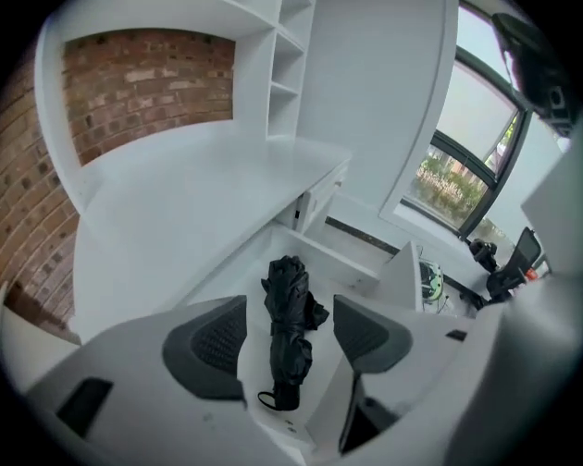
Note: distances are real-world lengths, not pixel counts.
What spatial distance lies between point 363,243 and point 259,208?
4.133 ft

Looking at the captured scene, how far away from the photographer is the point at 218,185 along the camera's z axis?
0.239 meters

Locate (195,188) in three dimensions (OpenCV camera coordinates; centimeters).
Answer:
(-17.8, -8.3, 22.2)

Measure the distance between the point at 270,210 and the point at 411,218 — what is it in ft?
4.371

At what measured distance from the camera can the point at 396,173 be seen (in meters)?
0.830

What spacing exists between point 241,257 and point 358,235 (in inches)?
46.97

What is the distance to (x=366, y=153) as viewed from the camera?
0.853 m

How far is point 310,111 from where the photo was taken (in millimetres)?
821

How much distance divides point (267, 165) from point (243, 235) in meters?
0.252

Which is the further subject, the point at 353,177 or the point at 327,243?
the point at 327,243

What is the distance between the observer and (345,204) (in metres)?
1.154

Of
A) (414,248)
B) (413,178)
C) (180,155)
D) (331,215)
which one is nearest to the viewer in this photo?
(414,248)

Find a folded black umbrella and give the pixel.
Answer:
[290, 332]

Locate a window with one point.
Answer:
[457, 165]

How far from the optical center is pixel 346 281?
339 millimetres

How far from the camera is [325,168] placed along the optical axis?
389 mm

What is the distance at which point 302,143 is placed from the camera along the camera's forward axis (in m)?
0.621

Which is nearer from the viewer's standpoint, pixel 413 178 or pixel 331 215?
pixel 413 178

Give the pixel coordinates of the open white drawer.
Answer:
(356,262)

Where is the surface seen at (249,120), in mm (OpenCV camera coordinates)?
(-200, -535, 539)
